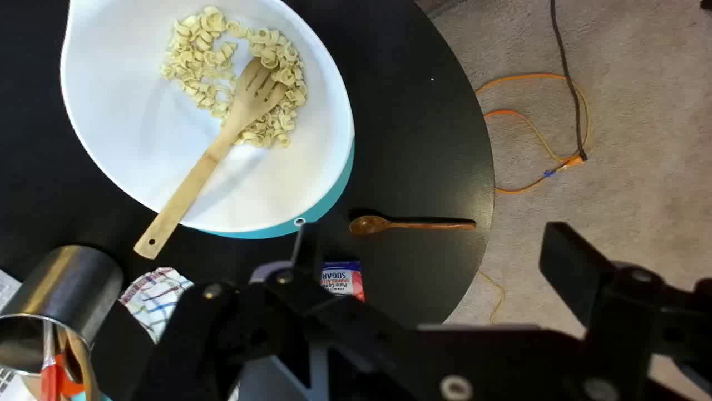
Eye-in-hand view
Q1. Am I right that the surface at [688, 209] is closer to the camera than the surface at [498, 81], or not?
A1. no

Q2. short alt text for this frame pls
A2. Pasta and wooden utensil in a white bowl

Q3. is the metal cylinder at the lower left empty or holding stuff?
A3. holding utensils

Q4. Find the distance between the surface at [13, 194] and the camera. (in meters) Roughly is fine.
A4. ~0.6 meters

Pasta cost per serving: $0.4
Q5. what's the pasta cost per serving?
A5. It's $0.4 per serving.

Q6. What's the depth to the pale tan wooden spoon at [197, 175] in meters? Roughly is fine.
A6. ~0.5 meters

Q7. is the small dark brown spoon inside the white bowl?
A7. No, it's lying on the black table.

Q8. Give me the depth of the surface at [545, 65]. (in meters) Roughly is fine.
A8. ~1.4 meters

